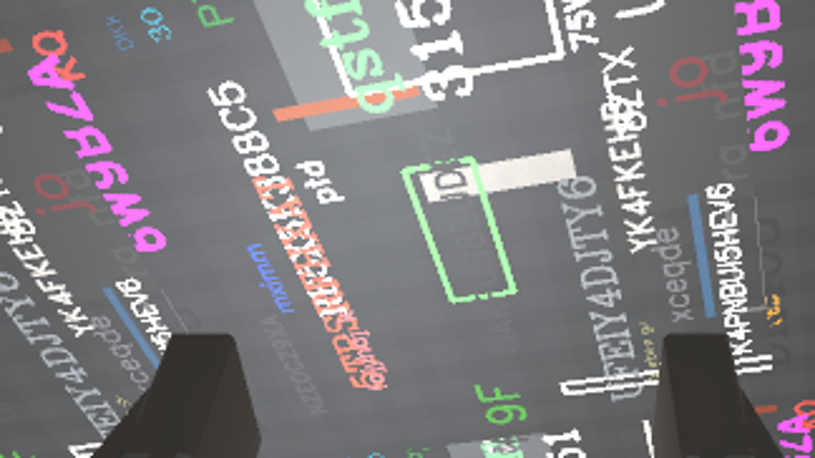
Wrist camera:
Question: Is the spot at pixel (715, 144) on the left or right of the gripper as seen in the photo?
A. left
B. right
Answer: B

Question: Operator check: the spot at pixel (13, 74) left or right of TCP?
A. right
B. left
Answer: B

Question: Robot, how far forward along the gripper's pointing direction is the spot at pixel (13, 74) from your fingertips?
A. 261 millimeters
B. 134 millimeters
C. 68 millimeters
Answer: B

